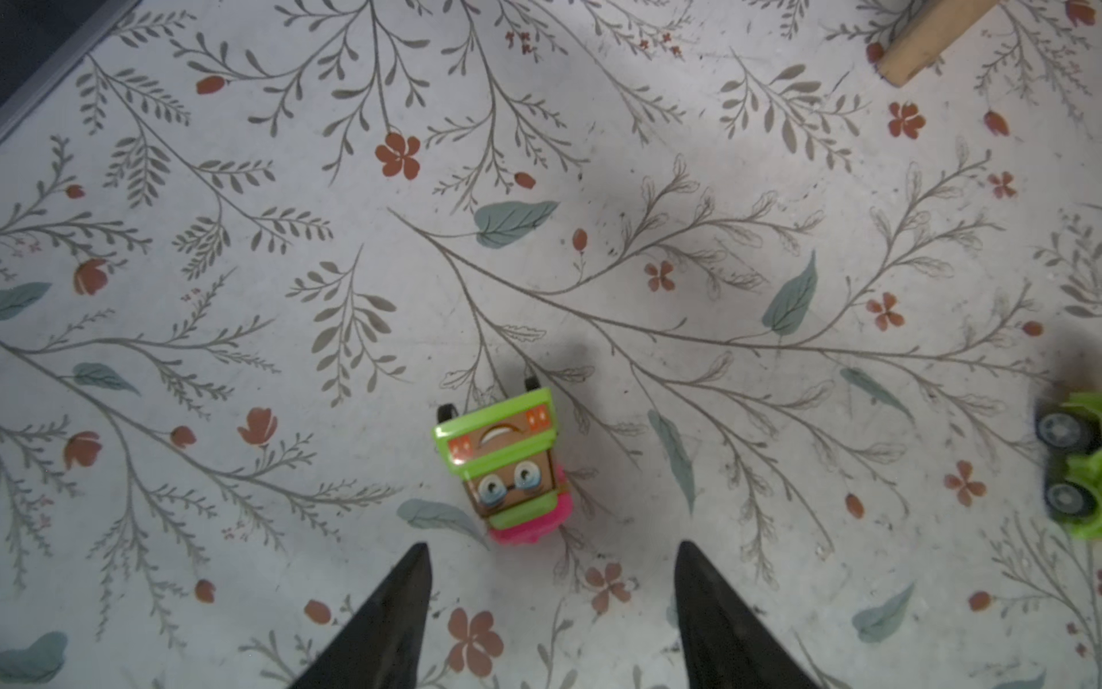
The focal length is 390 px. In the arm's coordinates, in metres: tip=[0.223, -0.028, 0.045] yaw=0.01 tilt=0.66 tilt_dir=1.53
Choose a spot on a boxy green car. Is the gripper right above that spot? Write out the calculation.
Boxy green car: at (504, 471)
Where the gripper would land: (543, 529)
Error right in the picture ≈ -0.011 m
Error up in the picture ≈ 0.021 m
Picture right, in the arm's axes = (cos(yaw), sin(yaw)) = (cos(0.01), sin(0.01)) = (1.000, 0.010)
Picture up, in the arm's axes = (-sin(yaw), cos(yaw)) = (-0.010, 1.000)
Move = error right * picture right + error up * picture up = -0.011 * (1.000, 0.010) + 0.021 * (-0.010, 1.000) = (-0.011, 0.021) m
Target = tip + move = (0.223, -0.028) + (-0.011, 0.021) = (0.212, -0.007) m
Length of the move = sqrt((-0.011)^2 + 0.021^2) = 0.024 m
Lined up (within 0.02 m)? 0.024 >= 0.02, so no
